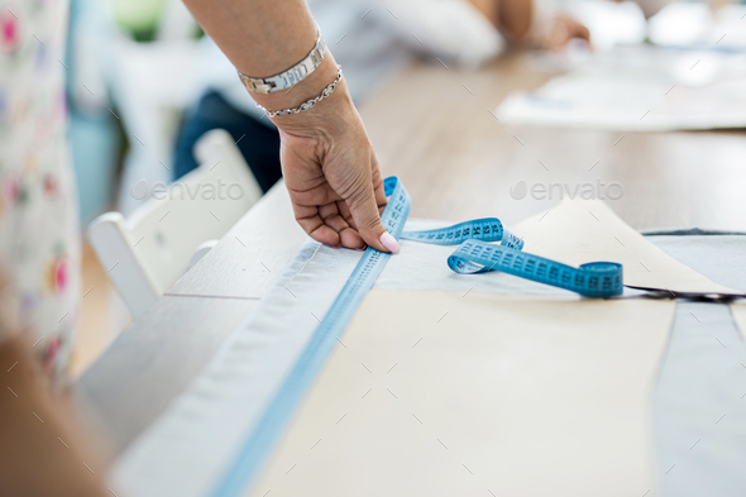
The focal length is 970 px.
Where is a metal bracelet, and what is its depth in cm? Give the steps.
Location: (306, 103)
Edge pixels: (269, 116), (340, 80)
Apparent span = √((340 − 269)² + (116 − 80)²) = 80 px
Physical span ≈ 5.8 cm
Distance = focal length × physical span ÷ apparent span = 970 × 5.8 ÷ 80 = 70.3 cm
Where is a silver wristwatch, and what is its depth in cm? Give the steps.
Location: (288, 73)
Edge pixels: (249, 90), (325, 52)
Apparent span = √((325 − 249)² + (90 − 52)²) = 85 px
Physical span ≈ 6.0 cm
Distance = focal length × physical span ÷ apparent span = 970 × 6.0 ÷ 85 = 68.5 cm
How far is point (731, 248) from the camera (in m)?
0.722
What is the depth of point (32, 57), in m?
1.009
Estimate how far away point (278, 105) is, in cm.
70.6
